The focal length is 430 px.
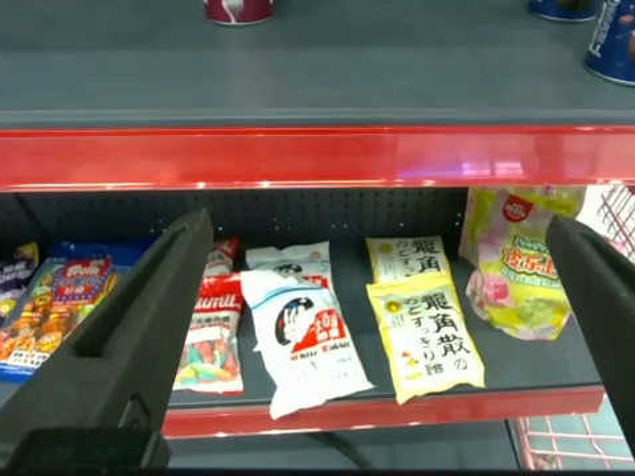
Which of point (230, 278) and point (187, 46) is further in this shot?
point (230, 278)

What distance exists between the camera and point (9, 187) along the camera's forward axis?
0.27 meters

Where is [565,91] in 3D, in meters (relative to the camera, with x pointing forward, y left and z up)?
(0.264, -0.156, 0.092)

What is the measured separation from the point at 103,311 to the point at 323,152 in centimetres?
18.2

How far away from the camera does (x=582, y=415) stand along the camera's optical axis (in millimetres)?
751

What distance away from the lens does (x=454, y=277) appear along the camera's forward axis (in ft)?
1.98

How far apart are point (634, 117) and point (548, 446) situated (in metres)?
0.69

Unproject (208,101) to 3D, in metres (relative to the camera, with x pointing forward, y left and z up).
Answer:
(0.270, 0.064, 0.082)

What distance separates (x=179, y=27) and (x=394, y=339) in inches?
15.46

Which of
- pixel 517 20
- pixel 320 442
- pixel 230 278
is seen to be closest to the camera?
pixel 517 20

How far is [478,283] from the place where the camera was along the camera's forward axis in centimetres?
54.7

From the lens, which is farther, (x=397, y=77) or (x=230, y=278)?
(x=230, y=278)

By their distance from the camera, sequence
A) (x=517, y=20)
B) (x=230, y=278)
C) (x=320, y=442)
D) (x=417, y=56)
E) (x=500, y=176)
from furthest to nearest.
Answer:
1. (x=320, y=442)
2. (x=230, y=278)
3. (x=517, y=20)
4. (x=417, y=56)
5. (x=500, y=176)

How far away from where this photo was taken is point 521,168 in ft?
0.83

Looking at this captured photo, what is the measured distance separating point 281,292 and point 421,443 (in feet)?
1.39

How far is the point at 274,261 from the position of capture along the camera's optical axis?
61.3 centimetres

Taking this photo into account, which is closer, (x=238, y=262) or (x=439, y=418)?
(x=439, y=418)

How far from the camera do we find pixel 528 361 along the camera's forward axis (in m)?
0.51

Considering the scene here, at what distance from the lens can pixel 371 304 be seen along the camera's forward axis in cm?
57.6

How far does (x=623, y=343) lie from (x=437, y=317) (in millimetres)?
462

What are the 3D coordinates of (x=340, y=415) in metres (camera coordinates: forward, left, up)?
(0.489, -0.028, -0.201)

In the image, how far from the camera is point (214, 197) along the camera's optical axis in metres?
0.61

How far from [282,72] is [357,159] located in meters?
0.09
